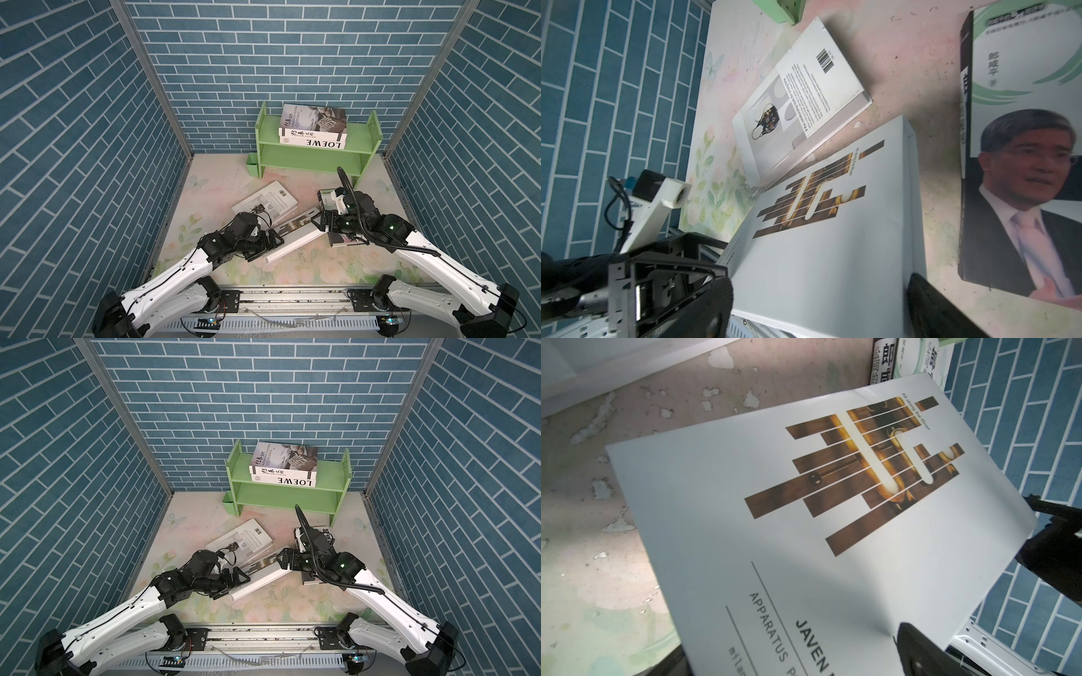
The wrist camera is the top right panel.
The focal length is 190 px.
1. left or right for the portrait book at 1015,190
Right.
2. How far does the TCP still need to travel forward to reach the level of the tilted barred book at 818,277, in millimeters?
23 millimeters.
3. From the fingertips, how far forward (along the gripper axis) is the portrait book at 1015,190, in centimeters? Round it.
9 centimeters.
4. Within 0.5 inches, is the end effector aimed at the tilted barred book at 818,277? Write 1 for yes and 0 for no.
0
